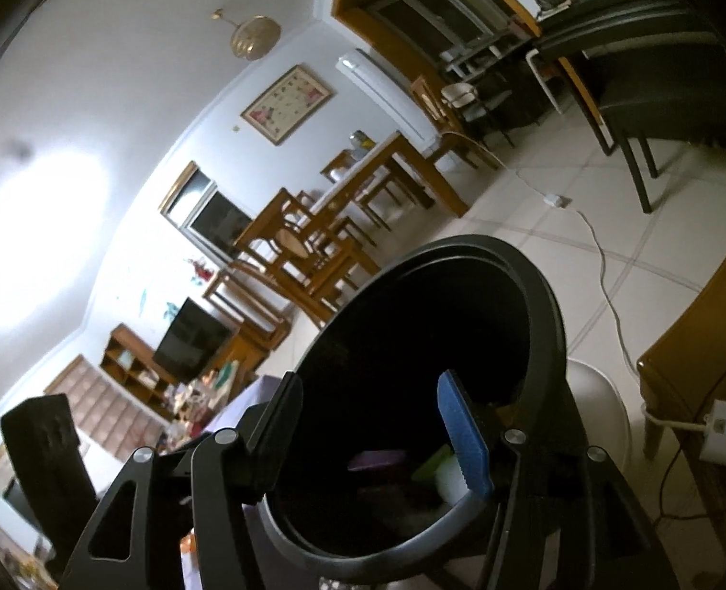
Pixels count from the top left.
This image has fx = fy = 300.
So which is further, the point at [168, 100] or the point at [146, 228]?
point at [146, 228]
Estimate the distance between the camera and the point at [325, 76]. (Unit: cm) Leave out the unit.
308
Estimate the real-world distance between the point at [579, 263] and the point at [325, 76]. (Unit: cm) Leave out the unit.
369
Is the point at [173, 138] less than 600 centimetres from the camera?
yes
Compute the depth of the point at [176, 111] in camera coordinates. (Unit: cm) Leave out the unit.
250
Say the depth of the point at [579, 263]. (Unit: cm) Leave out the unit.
101
